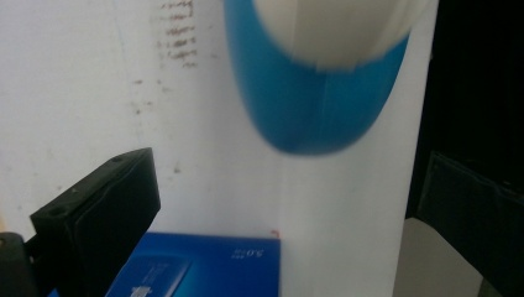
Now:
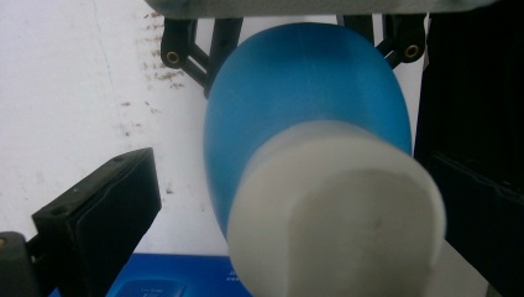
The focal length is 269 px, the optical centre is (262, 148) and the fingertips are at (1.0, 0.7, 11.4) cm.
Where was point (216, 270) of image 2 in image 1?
[222, 248]
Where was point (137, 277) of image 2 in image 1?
[144, 253]
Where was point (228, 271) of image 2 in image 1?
[232, 249]
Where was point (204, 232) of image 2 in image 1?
[210, 211]
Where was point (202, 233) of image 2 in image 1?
[207, 212]
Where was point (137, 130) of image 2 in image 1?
[148, 108]
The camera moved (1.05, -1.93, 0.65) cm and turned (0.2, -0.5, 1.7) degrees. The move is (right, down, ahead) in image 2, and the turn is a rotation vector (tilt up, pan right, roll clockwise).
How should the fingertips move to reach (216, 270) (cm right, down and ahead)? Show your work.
In image 1: (222, 248)
Lens distortion: small
Corrected for the turn = (222, 248) rotated by (-0.2, 0.5, -1.7) degrees = (227, 250)
Shift in y = 250 - 270 = -20 px
Pixels from centre = 250 - 148 = 102 px
Depth = (focal length * move down - pixels from centre * move ahead) / shift = (269 * (-1.93) - 102 * 0.65) / (-20) = (-519.17 - 66.3) / (-20) = -585.47 / (-20) = 29.3 cm
Right of the camera = (x - centre x) * depth / focal length = (216 - 262) * 29.3 / 269 = -5.0 cm
Down from the camera = (y - centre y) * depth / focal length = (270 - 148) * 29.3 / 269 = 13.3 cm
Offset = (right, down, depth) - fingertips = (-5.0, 13.3, 29.3) - (1.0, 0.7, 11.4) = (-6.0, 12.6, 17.9) cm
Between the fingers? no
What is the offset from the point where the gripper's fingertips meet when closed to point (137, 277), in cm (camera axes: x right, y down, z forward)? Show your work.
In image 1: (144, 253)
Lens distortion: small
Corrected for the turn = (144, 253) rotated by (-0.2, 0.5, -1.7) degrees = (150, 257)
Shift in y = 257 - 277 = -20 px
Pixels from centre = 257 - 148 = 109 px
Depth = (focal length * move down - pixels from centre * move ahead) / shift = (269 * (-1.93) - 109 * 0.65) / (-20) = (-519.17 - 70.85) / (-20) = -590.02 / (-20) = 29.5 cm
Right of the camera ~ -13.8 cm
Down from the camera ~ 14.3 cm
Offset = (right, down, depth) - fingertips = (-13.8, 14.3, 29.5) - (1.0, 0.7, 11.4) = (-14.8, 13.6, 18.1) cm
Between the fingers? no
